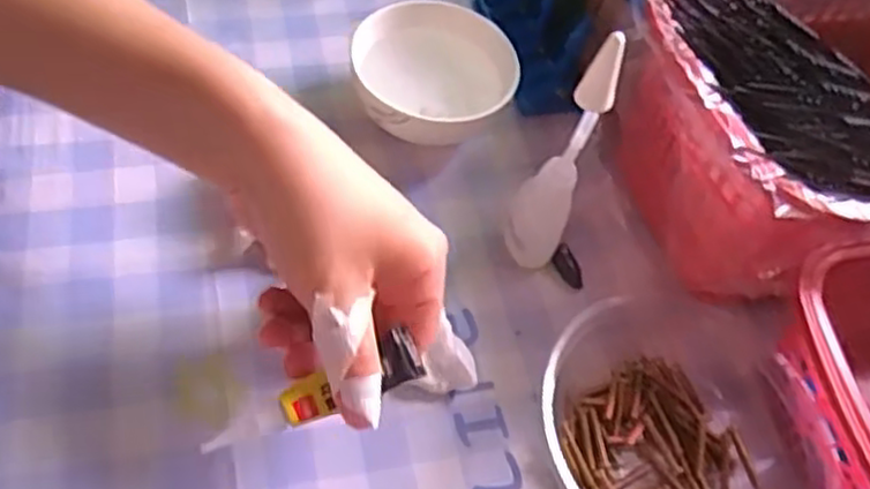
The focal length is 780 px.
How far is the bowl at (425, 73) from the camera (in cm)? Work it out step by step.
Opposite edges: (350, 72), (520, 72)
Actual span ≈ 9.4 cm
Span in the image = 520 - 350 = 170 px
Depth = focal length · actual span / span in the image = 780 · 9.4 / 170 = 43.1 cm
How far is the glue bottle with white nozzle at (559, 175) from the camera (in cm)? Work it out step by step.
Opposite edges: (613, 32), (522, 268)
Actual span ≈ 11.2 cm
Span in the image = √((613 - 522)² + (268 - 32)²) = 253 px
Depth = focal length · actual span / span in the image = 780 · 11.2 / 253 = 34.5 cm
